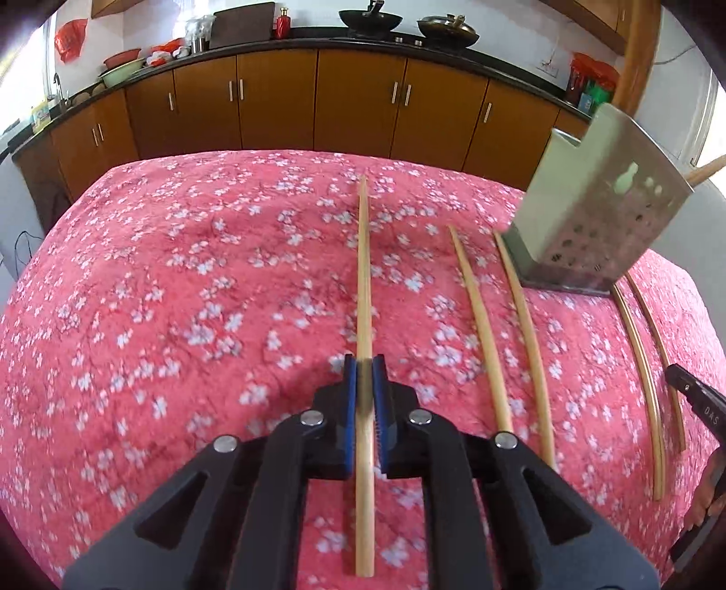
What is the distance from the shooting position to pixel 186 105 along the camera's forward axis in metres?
0.94

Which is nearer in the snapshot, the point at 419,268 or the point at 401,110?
the point at 419,268

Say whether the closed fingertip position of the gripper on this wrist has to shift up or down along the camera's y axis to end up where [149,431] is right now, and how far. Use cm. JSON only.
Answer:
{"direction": "down", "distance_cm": 2.8}

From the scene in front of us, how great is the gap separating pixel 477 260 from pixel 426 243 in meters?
0.04

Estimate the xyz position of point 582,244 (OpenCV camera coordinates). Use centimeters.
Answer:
(15.2, -3.5, 14.5)

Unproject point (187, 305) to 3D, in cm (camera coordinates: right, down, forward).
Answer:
(-9.8, 0.5, 13.5)

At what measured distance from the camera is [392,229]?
192 millimetres

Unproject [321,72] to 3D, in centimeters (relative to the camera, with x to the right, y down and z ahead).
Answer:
(-16.8, -95.3, 89.9)

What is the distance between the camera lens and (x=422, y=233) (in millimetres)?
195

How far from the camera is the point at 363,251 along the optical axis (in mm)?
171

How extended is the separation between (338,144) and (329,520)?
138.0 cm

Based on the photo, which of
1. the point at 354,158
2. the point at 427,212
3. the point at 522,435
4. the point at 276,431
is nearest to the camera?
the point at 276,431

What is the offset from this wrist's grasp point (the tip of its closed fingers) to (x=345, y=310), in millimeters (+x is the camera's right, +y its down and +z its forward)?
(-8, -27, 17)

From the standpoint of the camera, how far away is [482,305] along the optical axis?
157 mm

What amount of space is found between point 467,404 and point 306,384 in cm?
7.7

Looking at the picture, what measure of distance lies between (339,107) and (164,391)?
1287 mm

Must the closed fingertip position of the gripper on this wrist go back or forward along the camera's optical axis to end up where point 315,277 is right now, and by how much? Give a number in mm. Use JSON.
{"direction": "forward", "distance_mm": 27}

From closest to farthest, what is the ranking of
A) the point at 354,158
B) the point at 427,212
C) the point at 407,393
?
the point at 407,393 < the point at 427,212 < the point at 354,158

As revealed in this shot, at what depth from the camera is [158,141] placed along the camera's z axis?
42.58 inches

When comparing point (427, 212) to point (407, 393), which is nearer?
point (407, 393)

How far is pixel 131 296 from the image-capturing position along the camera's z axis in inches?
5.19

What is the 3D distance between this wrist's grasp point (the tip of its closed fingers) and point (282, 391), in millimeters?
38

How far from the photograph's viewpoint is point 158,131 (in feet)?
3.39

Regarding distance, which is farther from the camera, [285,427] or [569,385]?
[569,385]

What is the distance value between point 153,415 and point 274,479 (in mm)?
93

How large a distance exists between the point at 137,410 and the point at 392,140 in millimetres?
1350

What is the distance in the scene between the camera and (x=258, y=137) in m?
1.15
